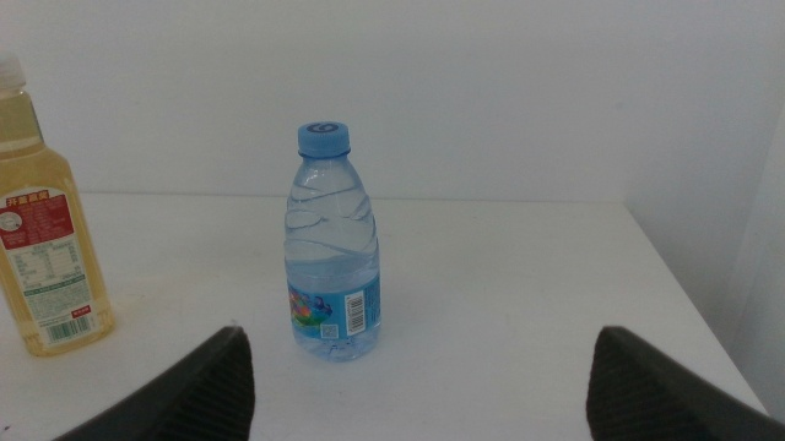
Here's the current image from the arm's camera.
gripper has to go right for the yellow juice bottle at column 42, row 245?
a. No
b. Yes
a
Along the direction of approach, how far does the yellow juice bottle at column 42, row 245 lie ahead of the tips?
a. 0.237 m
b. 0.342 m
c. 0.492 m
d. 0.164 m
a
